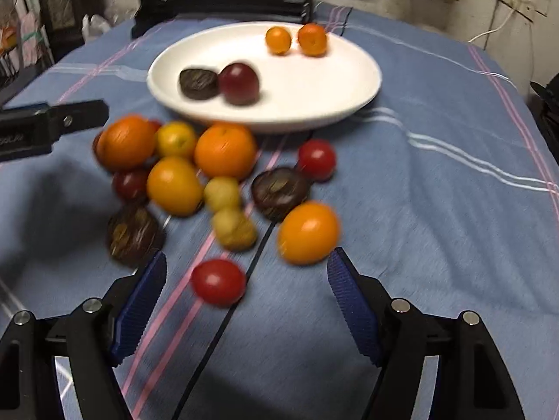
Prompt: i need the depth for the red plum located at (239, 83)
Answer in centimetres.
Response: 23.4 centimetres

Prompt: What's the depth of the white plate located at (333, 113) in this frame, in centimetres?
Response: 19.5 centimetres

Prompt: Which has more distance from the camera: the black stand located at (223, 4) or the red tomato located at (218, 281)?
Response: the black stand

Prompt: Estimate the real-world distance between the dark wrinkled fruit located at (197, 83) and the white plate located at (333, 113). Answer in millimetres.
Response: 137 millimetres

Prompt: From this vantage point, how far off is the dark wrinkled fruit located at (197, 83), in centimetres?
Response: 25.2 centimetres

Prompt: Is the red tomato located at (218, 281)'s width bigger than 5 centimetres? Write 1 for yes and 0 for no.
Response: 0

